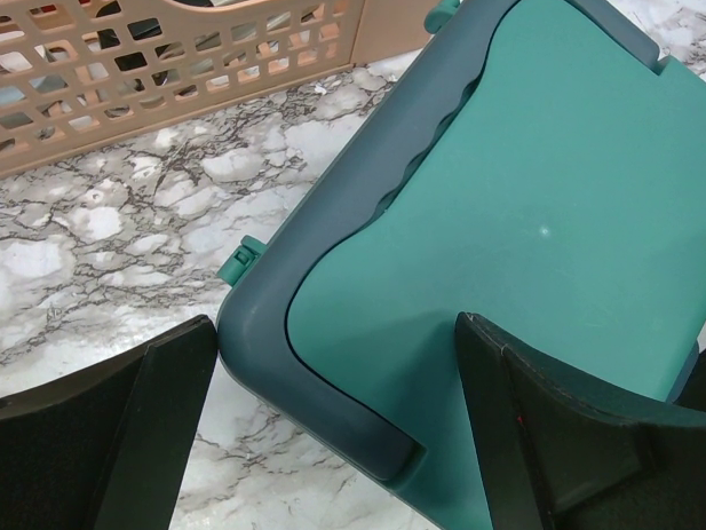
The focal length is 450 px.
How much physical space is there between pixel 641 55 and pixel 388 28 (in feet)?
0.54

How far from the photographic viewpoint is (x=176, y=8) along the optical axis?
0.21m

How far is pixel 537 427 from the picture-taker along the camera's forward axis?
0.280 feet

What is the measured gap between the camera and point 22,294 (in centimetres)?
27.0

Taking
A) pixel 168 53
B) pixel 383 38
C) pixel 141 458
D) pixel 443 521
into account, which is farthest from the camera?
pixel 383 38

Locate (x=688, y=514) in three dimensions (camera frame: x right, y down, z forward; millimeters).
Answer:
(39, 29, 52)

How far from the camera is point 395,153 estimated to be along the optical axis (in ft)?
0.51

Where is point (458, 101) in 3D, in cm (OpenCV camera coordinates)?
(3.8, -6.0, 16.3)

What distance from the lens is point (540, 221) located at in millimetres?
160

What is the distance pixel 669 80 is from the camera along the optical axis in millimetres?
181

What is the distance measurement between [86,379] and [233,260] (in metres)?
0.08

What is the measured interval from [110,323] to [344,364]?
0.20 metres

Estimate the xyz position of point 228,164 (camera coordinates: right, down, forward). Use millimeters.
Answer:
(-84, -68, 303)

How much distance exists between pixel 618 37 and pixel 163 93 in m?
0.24

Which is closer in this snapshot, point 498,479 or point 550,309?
point 498,479

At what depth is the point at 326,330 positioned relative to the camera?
14.3 cm

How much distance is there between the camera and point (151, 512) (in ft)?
0.33

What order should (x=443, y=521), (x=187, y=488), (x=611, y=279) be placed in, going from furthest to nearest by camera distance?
(x=187, y=488), (x=611, y=279), (x=443, y=521)

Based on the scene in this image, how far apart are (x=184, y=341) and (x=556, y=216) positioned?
132mm

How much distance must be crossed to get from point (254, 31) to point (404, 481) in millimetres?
238

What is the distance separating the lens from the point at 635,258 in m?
0.17

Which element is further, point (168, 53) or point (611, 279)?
point (168, 53)
